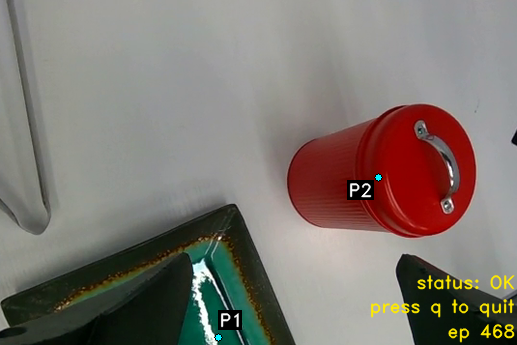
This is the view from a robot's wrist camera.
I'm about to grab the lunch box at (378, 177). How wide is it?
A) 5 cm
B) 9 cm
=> B
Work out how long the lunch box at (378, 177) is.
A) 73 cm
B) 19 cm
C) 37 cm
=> B
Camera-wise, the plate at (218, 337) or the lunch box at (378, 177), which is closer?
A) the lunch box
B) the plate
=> A
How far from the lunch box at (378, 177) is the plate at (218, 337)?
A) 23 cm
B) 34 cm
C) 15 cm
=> A
